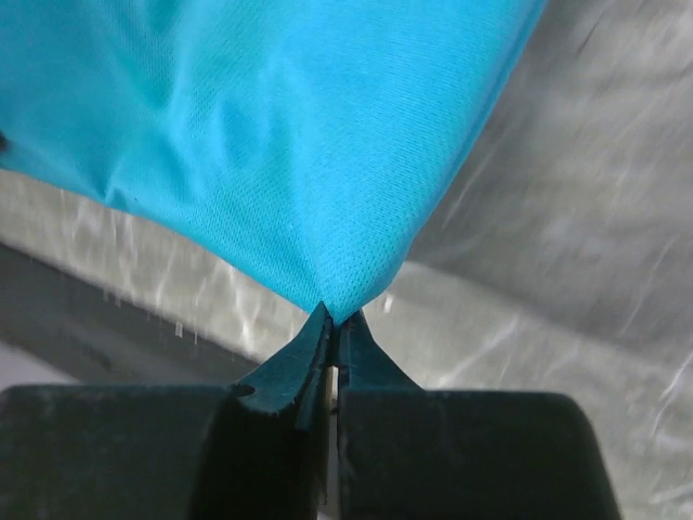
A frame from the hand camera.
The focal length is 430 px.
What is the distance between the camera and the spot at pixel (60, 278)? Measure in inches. 11.9 inches or so.
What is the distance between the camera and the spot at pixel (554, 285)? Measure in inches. 6.3 inches or so.
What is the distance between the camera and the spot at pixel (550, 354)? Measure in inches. 6.8 inches or so.
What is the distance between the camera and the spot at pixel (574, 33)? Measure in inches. 4.9 inches or so.
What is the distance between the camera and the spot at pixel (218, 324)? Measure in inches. 10.0 inches or so.
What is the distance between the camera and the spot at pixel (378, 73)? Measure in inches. 5.2 inches or so.
